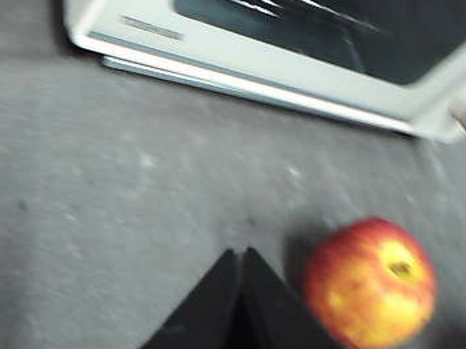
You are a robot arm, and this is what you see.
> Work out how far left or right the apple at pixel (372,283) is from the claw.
2.8 inches right to line up with the apple at pixel (372,283).
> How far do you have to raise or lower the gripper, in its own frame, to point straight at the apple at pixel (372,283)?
The up/down offset of the apple at pixel (372,283) from the tool axis, in the end effector's frame, is 5.3 inches down.
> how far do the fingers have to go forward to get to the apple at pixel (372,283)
About 7.1 inches.
